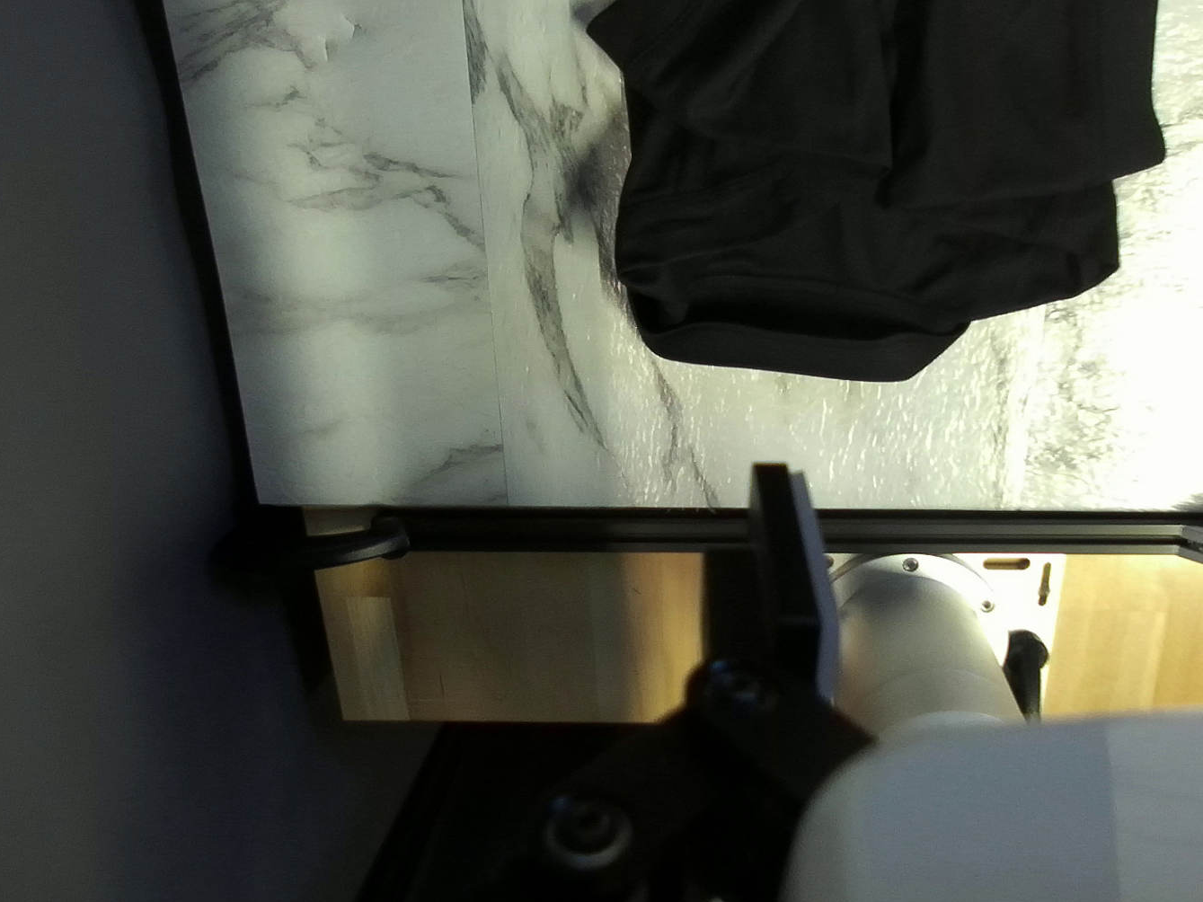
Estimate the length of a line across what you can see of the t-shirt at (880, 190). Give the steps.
True size ≈ 24.8 cm
Opposite edges: (623, 190), (1111, 190)
Size in pixels = 1111 − 623 = 488 px
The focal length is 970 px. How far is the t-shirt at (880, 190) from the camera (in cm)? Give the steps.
Depth = focal length × true size / size in pixels = 970 × 24.8 / 488 = 49.3 cm
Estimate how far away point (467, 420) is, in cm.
58.0
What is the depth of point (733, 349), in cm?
52.7
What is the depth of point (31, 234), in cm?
44.2
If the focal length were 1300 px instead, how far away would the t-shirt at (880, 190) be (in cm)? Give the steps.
Depth = focal length × true size / size in pixels = 1300 × 24.8 / 488 = 66.1 cm
